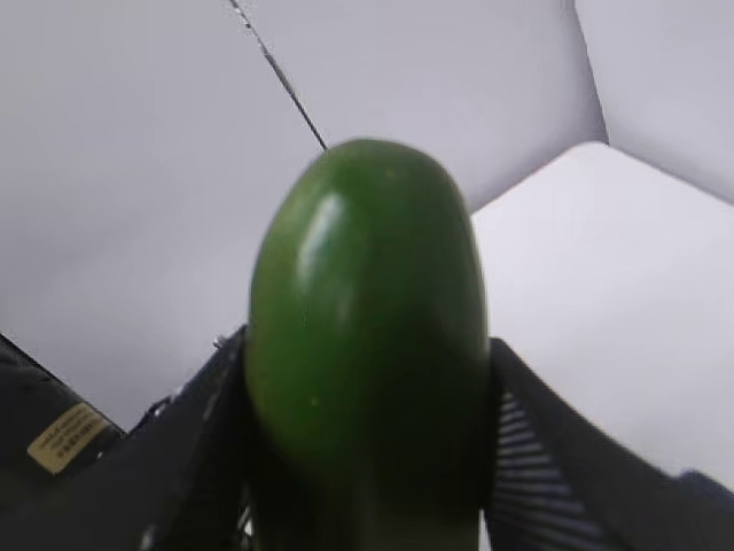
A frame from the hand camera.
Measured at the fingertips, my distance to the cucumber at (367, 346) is 37 mm.
